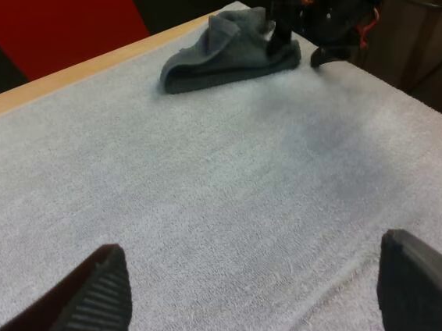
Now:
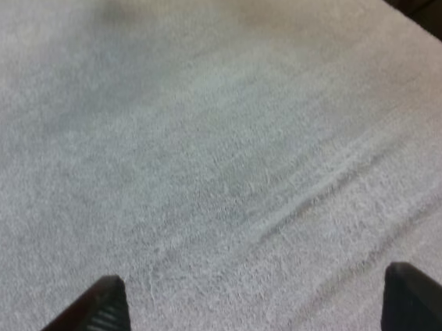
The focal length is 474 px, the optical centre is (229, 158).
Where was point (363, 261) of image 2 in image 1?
out of view
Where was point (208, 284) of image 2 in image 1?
out of view
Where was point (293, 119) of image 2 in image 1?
[309, 203]
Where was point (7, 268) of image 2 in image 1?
out of view
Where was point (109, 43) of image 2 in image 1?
[133, 147]
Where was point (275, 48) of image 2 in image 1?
[286, 137]
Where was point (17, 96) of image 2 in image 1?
[51, 203]
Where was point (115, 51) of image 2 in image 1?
[139, 154]
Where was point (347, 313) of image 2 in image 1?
out of view
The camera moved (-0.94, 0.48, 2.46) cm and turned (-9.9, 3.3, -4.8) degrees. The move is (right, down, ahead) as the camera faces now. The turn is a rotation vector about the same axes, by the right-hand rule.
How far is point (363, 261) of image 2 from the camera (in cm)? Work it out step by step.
Same point in image 1: out of view, so can't triangulate
Depth by eye ~ 41.3 cm
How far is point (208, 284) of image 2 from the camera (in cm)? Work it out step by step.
Same point in image 1: out of view, so can't triangulate
Depth by eye ~ 38.5 cm
